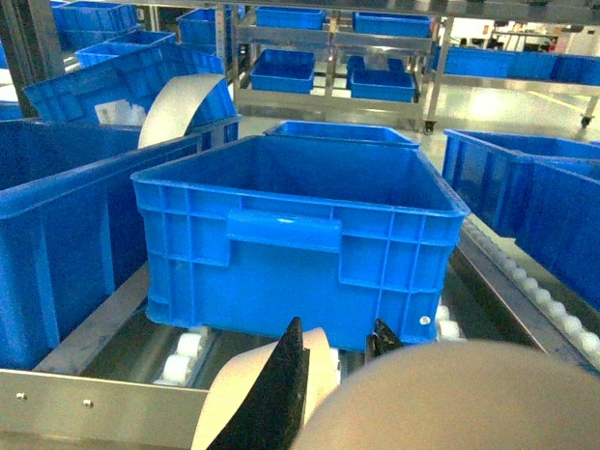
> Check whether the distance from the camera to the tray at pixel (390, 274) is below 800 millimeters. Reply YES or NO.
YES
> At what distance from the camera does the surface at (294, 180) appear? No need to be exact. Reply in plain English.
Depth: 785 millimeters.
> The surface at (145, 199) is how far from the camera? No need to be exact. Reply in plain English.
Maybe 372 millimeters.
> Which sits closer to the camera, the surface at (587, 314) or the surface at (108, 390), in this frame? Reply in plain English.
Should be the surface at (108, 390).
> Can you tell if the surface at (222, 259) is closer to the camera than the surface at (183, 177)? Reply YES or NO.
YES
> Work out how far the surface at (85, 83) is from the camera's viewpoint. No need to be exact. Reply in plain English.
It's 777 millimeters away.
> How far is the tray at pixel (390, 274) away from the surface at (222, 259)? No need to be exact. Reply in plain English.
roughly 163 millimeters
